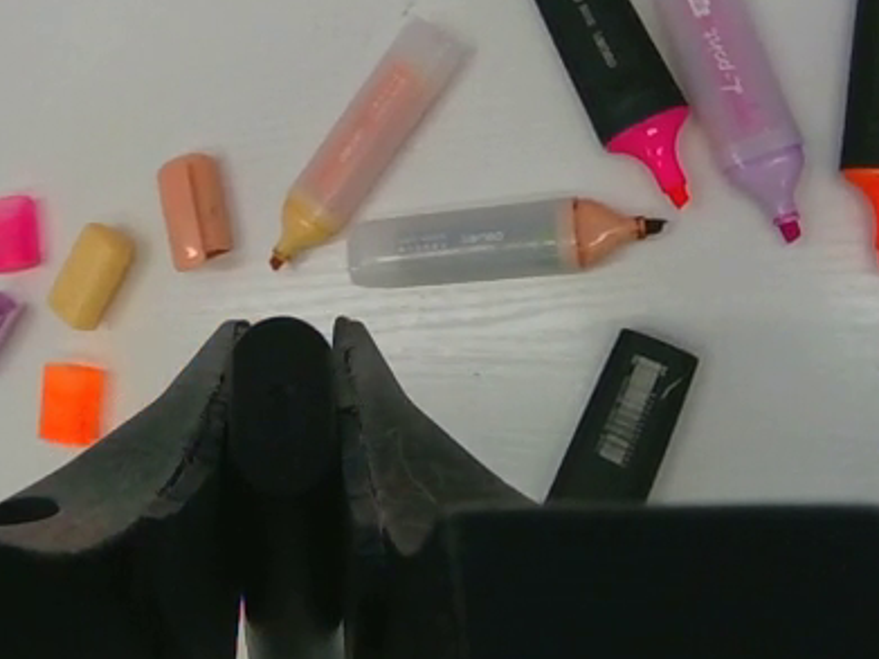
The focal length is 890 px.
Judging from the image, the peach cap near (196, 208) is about 4.3 centimetres long.
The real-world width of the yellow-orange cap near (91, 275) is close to 2.4 centimetres.
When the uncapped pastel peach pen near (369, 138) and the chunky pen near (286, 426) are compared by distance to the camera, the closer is the chunky pen.
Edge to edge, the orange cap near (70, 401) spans 2.7 centimetres.
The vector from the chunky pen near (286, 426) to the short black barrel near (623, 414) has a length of 19.0 centimetres.
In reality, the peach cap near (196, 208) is 2.5 centimetres wide.
